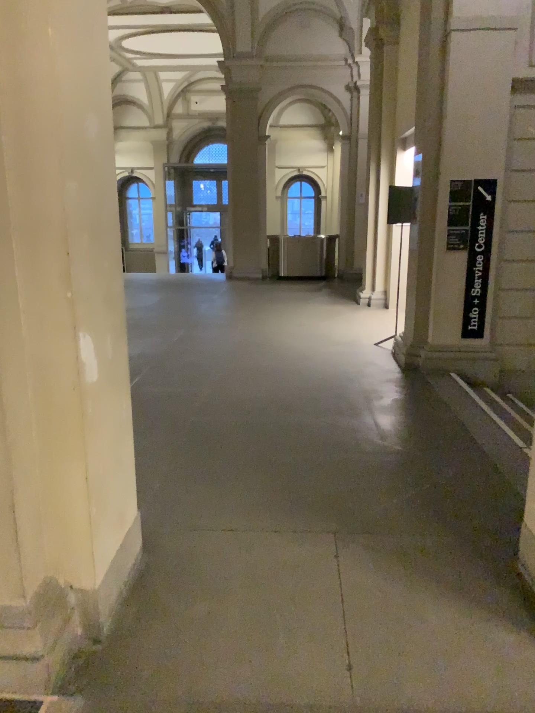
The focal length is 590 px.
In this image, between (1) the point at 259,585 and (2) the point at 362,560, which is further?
(2) the point at 362,560

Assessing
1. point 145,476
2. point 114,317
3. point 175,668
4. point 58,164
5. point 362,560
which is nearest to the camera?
point 58,164

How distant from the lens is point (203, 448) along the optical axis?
13.1 ft

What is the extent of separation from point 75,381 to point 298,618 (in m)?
1.26

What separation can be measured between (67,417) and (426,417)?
3.18 m

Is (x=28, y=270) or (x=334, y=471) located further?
(x=334, y=471)

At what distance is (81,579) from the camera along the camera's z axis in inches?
85.6

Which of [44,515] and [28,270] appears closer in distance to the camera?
[28,270]

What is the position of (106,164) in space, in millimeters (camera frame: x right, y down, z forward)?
(-618, -711, 2293)

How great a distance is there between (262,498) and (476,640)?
4.56 feet

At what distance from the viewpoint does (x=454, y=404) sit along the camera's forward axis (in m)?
4.90

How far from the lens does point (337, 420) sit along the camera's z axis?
450 cm

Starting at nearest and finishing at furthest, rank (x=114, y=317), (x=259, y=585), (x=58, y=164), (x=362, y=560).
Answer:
(x=58, y=164) < (x=114, y=317) < (x=259, y=585) < (x=362, y=560)

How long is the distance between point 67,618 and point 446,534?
5.88 ft

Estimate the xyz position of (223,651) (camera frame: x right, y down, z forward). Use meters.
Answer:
(-0.16, 1.10, 2.15)

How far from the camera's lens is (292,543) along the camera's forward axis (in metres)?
2.87

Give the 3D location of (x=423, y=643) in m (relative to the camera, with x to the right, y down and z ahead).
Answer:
(0.58, 1.09, 2.19)

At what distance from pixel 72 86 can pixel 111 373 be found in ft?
3.39

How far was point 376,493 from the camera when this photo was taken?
335 centimetres

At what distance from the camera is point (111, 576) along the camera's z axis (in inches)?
88.6

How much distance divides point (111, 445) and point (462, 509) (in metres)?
1.90

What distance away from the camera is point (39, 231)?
187 centimetres

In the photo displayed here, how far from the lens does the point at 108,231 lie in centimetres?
231
